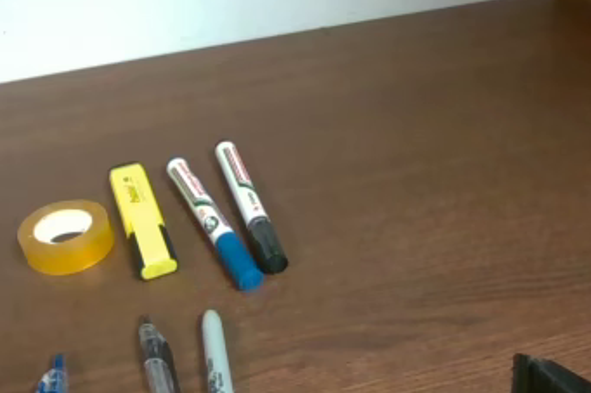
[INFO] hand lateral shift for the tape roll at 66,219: 11.9 centimetres left
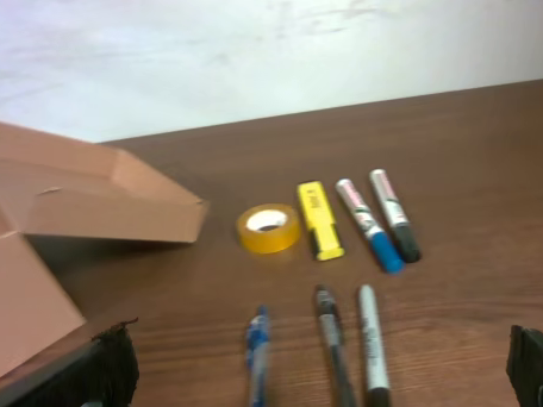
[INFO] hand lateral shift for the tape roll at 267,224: 5.9 centimetres left
